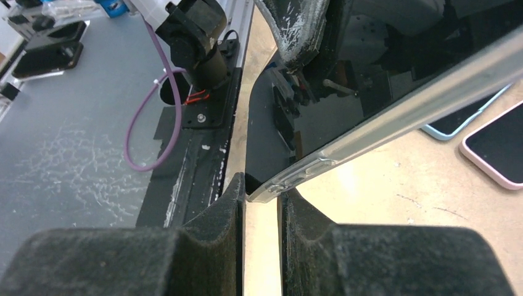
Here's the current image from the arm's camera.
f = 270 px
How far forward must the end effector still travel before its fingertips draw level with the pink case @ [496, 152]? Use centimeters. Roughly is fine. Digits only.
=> 11
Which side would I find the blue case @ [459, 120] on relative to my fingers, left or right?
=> right
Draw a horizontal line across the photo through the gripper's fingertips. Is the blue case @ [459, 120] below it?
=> no
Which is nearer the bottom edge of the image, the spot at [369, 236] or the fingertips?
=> the spot at [369, 236]
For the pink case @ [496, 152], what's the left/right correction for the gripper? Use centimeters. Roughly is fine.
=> 26 right
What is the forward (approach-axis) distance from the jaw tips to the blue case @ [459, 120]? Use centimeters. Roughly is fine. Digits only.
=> 16
